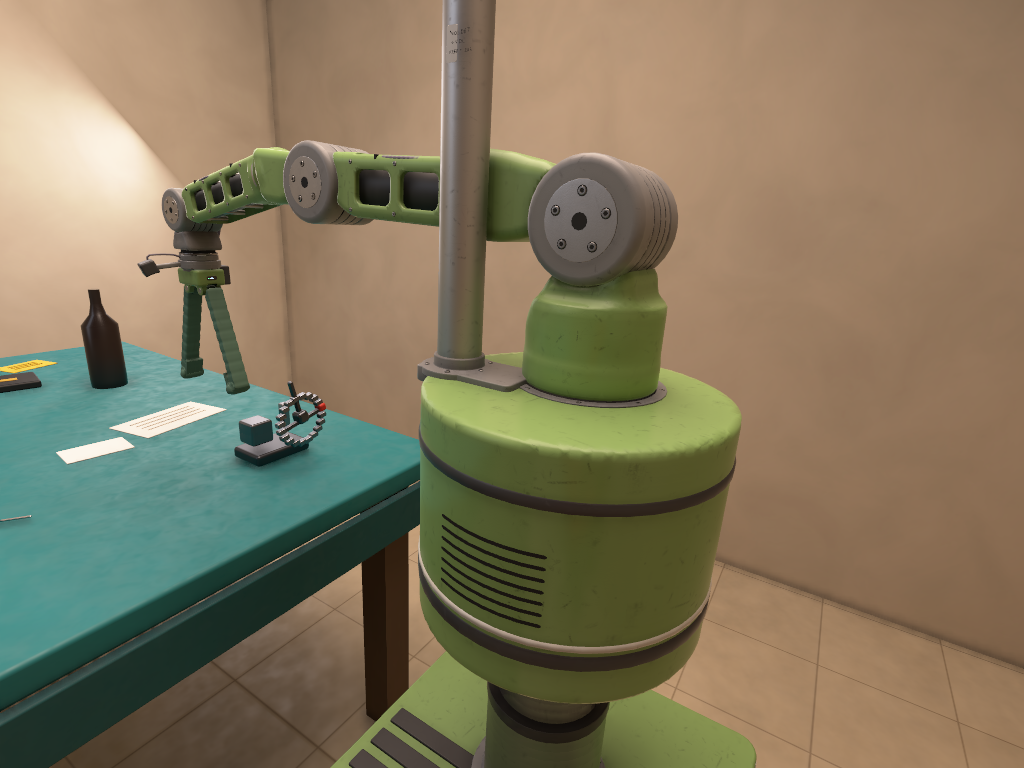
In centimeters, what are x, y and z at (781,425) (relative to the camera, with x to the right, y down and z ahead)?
(97.8, 15.1, 191.7)

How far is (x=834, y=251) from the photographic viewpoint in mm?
1716

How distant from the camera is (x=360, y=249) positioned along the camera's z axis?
283.3 centimetres

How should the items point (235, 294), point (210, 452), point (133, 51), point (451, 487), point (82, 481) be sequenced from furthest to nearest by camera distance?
point (235, 294) > point (133, 51) > point (210, 452) > point (82, 481) > point (451, 487)

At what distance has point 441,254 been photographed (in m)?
0.574

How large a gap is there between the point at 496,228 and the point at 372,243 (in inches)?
94.01

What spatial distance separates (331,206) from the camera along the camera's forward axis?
2.313 feet

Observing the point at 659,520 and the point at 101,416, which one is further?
the point at 101,416

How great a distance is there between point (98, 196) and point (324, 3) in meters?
1.404

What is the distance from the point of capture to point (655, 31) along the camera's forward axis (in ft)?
6.068

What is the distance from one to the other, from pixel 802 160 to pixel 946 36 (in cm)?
43.4

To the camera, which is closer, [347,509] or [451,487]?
[451,487]

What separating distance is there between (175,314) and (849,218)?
3003mm

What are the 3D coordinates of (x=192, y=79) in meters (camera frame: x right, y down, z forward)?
(-1.558, -1.485, 2.578)

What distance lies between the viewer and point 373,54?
2.506 meters

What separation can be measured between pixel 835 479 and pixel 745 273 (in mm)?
792

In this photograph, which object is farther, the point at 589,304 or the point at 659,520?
the point at 589,304

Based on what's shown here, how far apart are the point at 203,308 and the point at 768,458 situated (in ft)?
9.319

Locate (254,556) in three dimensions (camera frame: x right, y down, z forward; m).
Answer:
(-0.421, 0.282, 0.864)

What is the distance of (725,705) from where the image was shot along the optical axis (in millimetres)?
1501

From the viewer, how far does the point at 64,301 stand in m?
2.326

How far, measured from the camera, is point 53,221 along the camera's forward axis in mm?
2239

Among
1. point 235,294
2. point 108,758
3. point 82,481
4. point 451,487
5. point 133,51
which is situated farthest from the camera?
point 235,294
